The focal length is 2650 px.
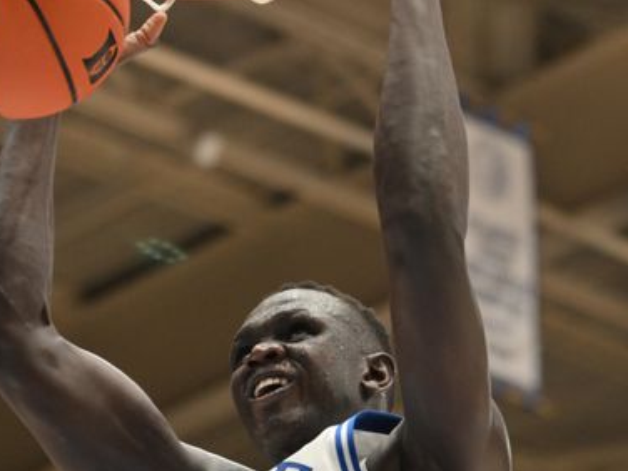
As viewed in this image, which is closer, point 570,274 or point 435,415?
point 435,415

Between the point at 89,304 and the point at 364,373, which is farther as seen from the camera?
the point at 89,304

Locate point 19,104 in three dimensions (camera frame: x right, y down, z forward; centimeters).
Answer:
(-52, -23, 467)

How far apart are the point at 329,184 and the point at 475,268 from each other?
2.27m

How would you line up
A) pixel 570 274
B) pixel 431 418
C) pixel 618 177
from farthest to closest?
pixel 570 274
pixel 618 177
pixel 431 418

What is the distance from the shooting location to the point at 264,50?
15546 millimetres

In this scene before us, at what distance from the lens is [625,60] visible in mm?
14701

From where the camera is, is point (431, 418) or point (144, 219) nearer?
point (431, 418)

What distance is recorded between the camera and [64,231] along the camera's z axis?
16387 mm

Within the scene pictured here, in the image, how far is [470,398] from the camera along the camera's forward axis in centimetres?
409

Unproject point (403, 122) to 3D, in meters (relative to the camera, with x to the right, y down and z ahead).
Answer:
(0.14, -0.18, 4.26)

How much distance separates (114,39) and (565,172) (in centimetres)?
1031

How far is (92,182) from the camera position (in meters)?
15.9

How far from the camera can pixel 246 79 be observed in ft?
51.3

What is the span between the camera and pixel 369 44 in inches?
595

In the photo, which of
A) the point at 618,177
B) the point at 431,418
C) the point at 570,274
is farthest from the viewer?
the point at 570,274

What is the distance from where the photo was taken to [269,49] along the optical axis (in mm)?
15516

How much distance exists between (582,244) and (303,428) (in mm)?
12241

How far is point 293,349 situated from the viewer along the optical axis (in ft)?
15.0

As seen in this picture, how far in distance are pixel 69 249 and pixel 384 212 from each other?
12.4m

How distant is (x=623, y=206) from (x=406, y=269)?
11.6 metres

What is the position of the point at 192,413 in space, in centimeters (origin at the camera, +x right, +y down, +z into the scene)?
(-71, 104, 1546)

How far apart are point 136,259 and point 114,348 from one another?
751 mm
